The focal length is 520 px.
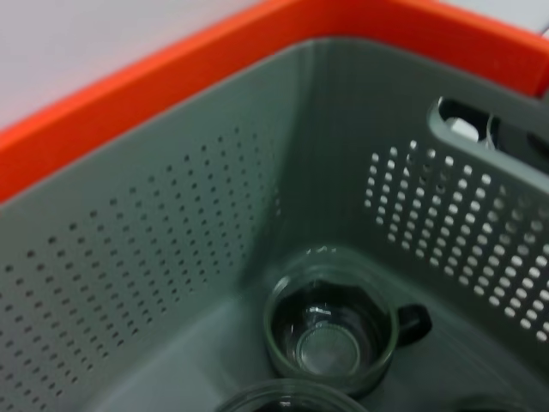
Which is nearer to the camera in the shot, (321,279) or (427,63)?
(427,63)

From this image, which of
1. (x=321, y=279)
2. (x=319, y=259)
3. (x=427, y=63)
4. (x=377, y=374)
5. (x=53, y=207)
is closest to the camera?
(x=53, y=207)

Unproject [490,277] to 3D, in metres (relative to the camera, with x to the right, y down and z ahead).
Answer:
(0.125, 0.039, 0.299)

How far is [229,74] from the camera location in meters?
0.24

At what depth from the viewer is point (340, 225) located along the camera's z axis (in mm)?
356

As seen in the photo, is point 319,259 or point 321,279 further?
point 319,259

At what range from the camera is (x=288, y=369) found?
0.28m

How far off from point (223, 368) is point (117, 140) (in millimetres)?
168

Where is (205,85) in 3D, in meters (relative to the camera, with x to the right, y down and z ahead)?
(-0.028, -0.055, 0.233)

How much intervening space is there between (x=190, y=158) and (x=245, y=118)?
0.115 ft

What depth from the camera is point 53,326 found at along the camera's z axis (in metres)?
0.25

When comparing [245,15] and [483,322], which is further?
[483,322]

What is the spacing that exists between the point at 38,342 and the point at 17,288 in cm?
4.0

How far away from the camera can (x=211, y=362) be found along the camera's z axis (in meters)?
0.32

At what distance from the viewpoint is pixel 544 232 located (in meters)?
0.25

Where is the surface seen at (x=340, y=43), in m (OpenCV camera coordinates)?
(0.035, -0.081, 0.256)

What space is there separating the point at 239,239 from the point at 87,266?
0.334 ft

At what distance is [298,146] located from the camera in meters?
0.31

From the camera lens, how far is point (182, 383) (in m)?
0.32

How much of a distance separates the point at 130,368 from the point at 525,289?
23.1 centimetres

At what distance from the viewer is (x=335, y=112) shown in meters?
0.29

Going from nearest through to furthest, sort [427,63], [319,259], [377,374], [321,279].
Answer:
[427,63]
[377,374]
[321,279]
[319,259]

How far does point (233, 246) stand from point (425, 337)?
0.13 metres
